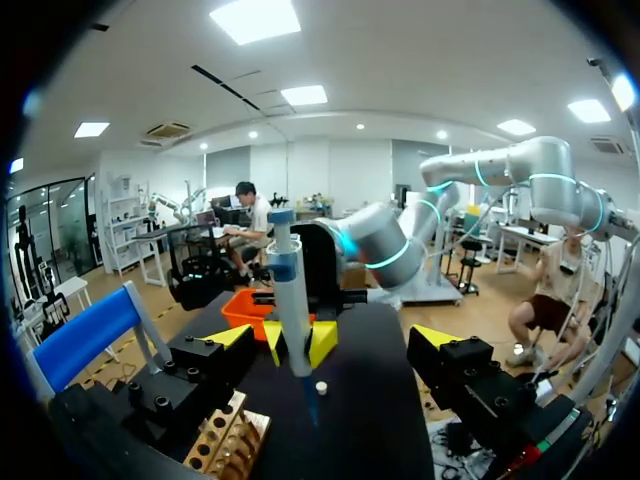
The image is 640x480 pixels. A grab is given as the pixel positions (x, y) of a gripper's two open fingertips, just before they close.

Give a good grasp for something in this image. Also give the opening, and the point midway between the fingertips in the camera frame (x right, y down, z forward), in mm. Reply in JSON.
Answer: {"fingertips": [[311, 391], [331, 390]], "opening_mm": 41, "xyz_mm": [-18, 299, 378]}

